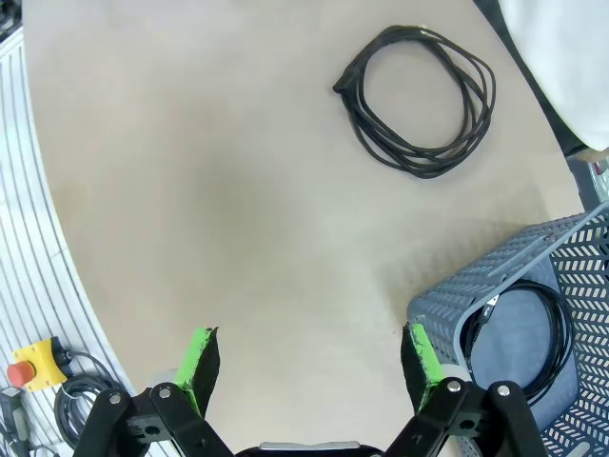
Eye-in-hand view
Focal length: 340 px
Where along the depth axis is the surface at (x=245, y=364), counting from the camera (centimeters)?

32.5 centimeters.

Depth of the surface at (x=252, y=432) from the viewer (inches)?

12.7 inches.

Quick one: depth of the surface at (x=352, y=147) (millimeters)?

339 millimeters.

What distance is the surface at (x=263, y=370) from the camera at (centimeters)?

32.6 centimeters.

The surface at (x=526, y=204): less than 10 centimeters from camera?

Nope.

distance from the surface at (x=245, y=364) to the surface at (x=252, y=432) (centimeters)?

8.1 centimeters.

